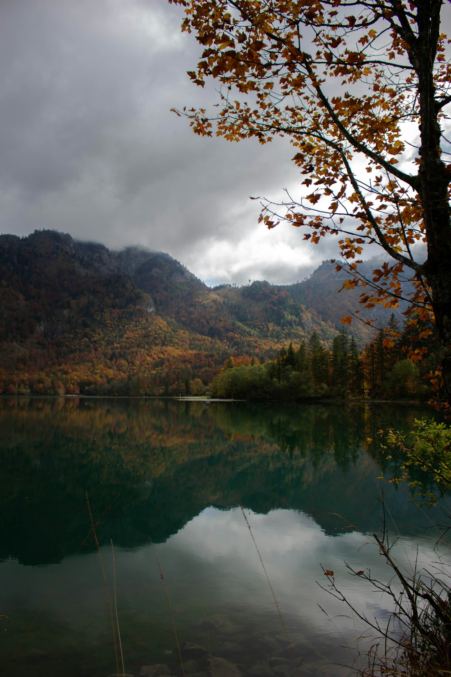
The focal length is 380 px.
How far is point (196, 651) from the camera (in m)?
5.21
